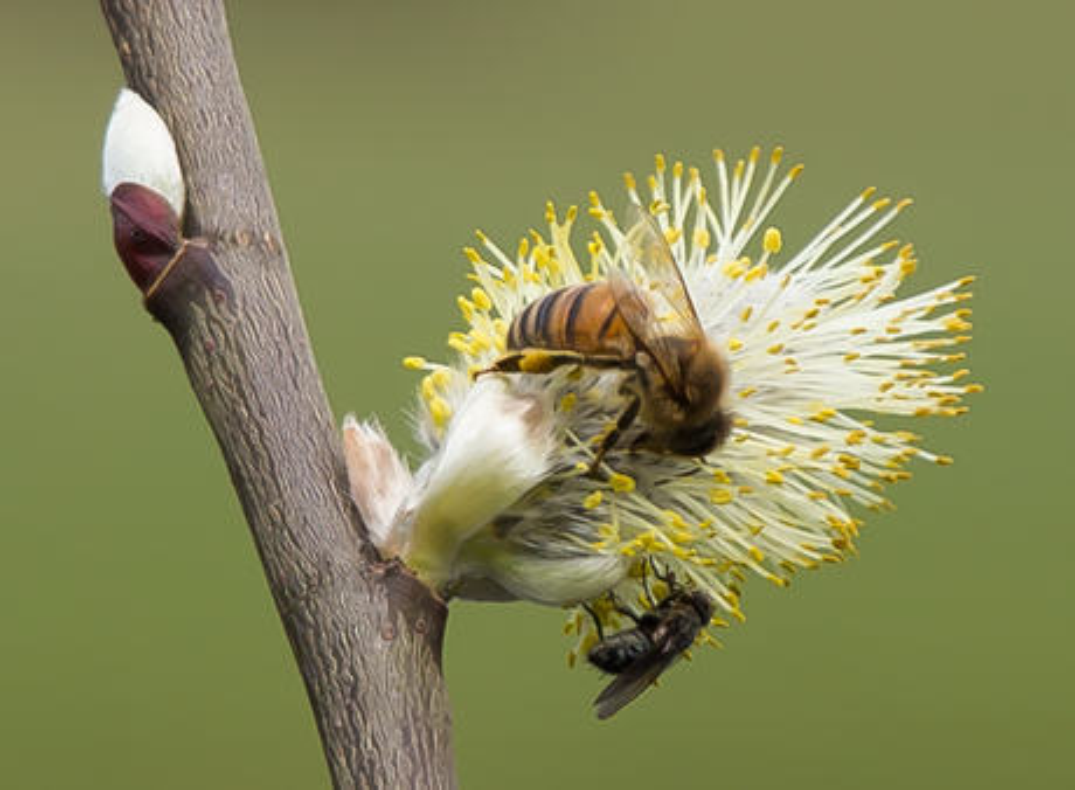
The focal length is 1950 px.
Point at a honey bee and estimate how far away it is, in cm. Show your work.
Position in the image: (632, 347)
Opposite edges: (573, 286), (723, 440)
Size in pixels = sqrt((723 - 573)^2 + (440 - 286)^2) = 215 px
Physical size: about 1.1 cm
Depth = focal length * physical size / size in pixels = 1950 * 1.1 / 215 = 10.0 cm
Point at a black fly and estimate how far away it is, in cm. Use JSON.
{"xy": [648, 646], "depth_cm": 10.6}
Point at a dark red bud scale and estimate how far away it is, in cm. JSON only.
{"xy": [143, 232], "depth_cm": 9.3}
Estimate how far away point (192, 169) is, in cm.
9.4
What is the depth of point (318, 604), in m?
0.091
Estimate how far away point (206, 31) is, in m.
0.096
